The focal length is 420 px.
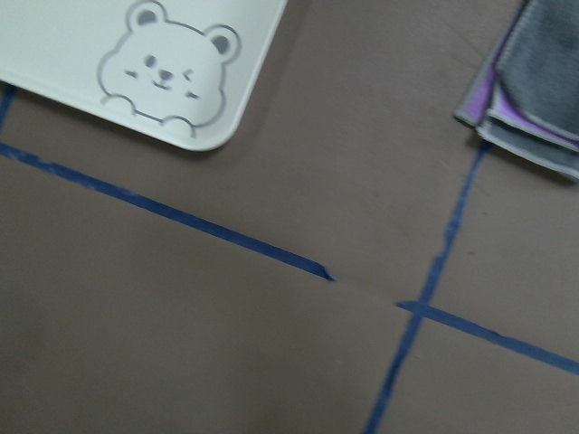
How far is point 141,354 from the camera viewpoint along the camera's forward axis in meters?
0.35

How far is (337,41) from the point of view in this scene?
34.8 cm

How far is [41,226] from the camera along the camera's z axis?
35.6cm

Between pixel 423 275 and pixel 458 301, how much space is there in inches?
1.36

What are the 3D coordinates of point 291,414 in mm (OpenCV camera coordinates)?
(1, 163, 343)

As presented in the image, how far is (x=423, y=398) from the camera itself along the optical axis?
33.8 cm

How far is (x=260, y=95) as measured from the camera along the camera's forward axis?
1.146 feet

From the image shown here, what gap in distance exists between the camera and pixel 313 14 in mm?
349

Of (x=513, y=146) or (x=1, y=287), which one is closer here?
(x=513, y=146)

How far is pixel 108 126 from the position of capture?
35.5cm

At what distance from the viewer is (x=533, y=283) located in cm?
33.7

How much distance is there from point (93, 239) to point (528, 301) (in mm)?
362

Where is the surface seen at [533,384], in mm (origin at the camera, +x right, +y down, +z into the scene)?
(195, 136, 334)

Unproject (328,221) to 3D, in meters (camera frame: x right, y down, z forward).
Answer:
(0.032, 0.005, 0.345)

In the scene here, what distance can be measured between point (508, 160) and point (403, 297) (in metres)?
0.14

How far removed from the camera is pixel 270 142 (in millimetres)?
348

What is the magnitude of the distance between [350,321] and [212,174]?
6.59 inches

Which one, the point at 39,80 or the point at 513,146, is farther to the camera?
the point at 39,80

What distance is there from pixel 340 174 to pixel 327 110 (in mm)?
55

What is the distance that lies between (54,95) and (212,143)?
5.45 inches
